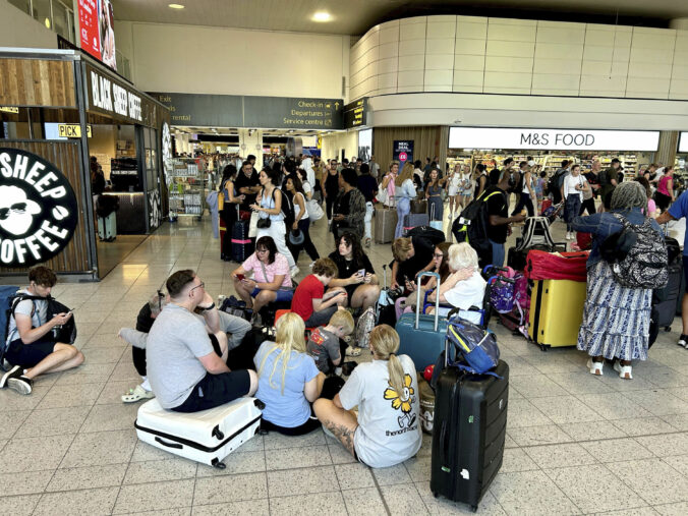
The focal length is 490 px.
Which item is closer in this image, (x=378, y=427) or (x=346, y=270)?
(x=378, y=427)

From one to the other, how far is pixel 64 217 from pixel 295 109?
15.9 meters

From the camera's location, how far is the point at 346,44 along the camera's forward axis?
23.0m

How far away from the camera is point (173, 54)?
21469 millimetres

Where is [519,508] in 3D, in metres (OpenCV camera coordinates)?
(1.03, 1.47, 2.91)

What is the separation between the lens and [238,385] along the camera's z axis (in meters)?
3.43

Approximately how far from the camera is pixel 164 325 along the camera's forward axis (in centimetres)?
316

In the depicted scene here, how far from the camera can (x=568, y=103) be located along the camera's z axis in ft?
62.9

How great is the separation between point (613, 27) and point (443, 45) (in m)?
6.69

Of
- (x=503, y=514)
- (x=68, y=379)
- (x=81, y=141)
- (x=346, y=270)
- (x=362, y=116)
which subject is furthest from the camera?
(x=362, y=116)

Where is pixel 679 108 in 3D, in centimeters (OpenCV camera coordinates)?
(1347, -601, 1983)

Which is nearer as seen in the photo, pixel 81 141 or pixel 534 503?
pixel 534 503

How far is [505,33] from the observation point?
18312 millimetres

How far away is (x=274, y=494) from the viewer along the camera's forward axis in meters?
2.99

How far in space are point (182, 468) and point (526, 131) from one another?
19360 mm

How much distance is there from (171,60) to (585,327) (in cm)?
2146

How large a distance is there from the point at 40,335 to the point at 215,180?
15.0m

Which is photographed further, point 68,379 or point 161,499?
point 68,379

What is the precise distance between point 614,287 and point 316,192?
14070mm

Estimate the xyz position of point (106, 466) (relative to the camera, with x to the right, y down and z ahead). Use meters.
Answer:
(-1.56, 1.37, 3.23)

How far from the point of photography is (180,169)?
1527 centimetres

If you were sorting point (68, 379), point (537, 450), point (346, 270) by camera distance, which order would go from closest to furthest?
point (537, 450), point (68, 379), point (346, 270)

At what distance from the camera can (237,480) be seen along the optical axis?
10.2 feet
